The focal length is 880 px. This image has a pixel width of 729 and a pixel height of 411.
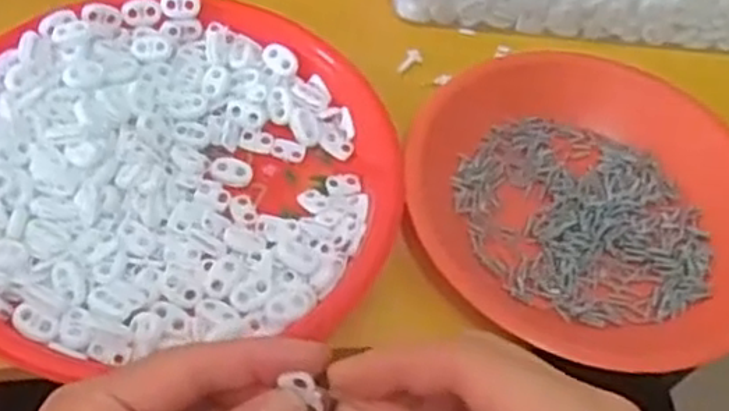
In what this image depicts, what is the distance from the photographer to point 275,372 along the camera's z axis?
0.29 meters

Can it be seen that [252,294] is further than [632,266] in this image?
No

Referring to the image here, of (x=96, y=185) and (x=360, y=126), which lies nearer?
(x=96, y=185)

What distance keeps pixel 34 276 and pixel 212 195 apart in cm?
9.7

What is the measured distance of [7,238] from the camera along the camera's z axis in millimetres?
404

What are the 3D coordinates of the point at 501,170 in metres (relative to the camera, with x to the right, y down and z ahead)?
(0.075, -0.019, 0.492)

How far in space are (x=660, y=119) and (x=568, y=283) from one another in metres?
0.12

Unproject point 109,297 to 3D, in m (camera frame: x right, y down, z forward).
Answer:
(-0.120, 0.043, 0.408)

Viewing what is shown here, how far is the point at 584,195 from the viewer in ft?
1.59

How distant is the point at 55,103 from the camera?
1.450 ft

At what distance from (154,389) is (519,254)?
0.782 feet

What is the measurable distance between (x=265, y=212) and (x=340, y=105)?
0.262ft

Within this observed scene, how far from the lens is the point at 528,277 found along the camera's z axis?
17.91 inches

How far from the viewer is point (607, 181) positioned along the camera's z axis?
49.3 centimetres

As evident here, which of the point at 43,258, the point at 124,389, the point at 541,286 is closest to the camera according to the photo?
the point at 124,389

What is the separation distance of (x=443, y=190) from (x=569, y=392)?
0.22 m

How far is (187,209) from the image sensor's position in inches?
17.26

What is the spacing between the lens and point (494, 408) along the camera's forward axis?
26.1 centimetres

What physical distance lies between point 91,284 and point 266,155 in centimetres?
12.0

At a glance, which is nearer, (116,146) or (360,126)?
(116,146)

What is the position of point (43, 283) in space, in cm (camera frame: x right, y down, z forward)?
(-14.8, 3.6, 39.9)

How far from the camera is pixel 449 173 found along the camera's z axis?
0.48 m

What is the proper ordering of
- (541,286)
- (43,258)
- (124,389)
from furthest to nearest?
(541,286), (43,258), (124,389)
